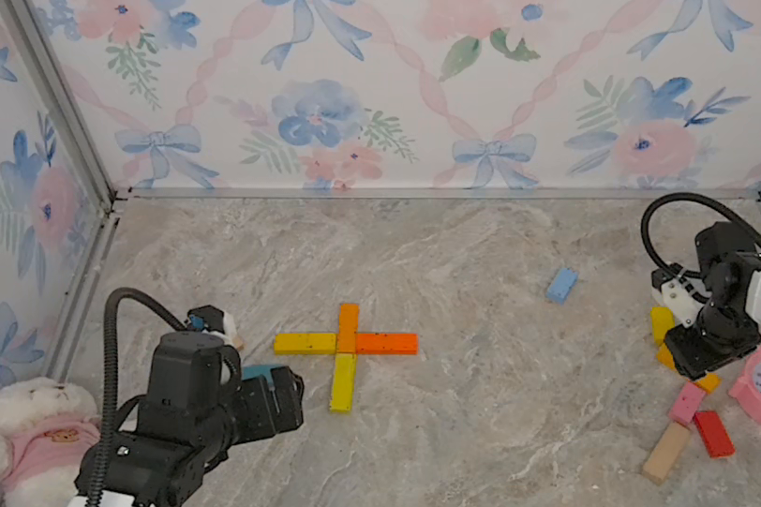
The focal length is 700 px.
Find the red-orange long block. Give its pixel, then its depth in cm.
(366, 342), 102.2 cm
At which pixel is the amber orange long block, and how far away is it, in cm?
(350, 325), 104.8 cm
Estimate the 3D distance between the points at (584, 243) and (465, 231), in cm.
19.9
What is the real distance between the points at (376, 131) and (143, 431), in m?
0.70
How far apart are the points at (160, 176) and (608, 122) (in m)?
0.78
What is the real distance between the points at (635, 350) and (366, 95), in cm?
57.0
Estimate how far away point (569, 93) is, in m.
1.11
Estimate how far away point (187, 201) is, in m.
1.22
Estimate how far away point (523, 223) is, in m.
1.19
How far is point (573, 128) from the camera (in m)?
1.17
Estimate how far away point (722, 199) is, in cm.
123.5
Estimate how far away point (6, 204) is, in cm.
97.5
